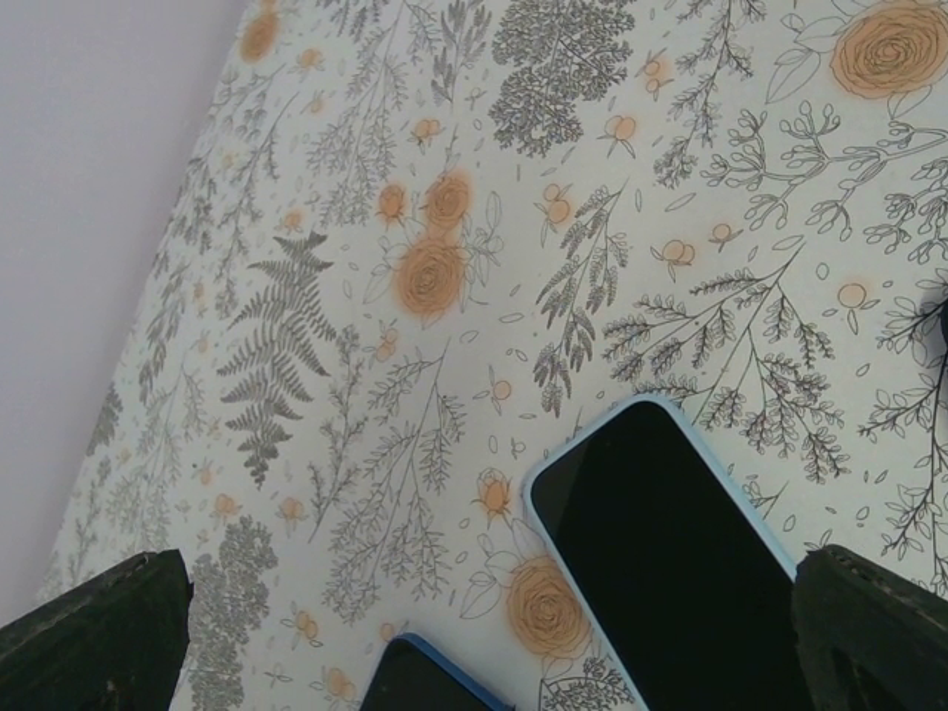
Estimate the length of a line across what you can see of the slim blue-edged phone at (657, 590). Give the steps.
Physical size ≈ 7.4 cm
Edges: (596, 626), (766, 527)
Size in pixels = √((766 − 596)² + (626 − 527)²) = 197 px
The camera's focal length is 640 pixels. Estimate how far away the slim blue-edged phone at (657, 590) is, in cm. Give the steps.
Distance = focal length × physical size / size in pixels = 640 × 7.4 / 197 = 24.0 cm
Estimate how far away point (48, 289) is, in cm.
44.4
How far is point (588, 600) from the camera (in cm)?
25.1
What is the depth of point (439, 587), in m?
0.302
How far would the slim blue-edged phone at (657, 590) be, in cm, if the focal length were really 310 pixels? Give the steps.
Distance = focal length × physical size / size in pixels = 310 × 7.4 / 197 = 11.6 cm
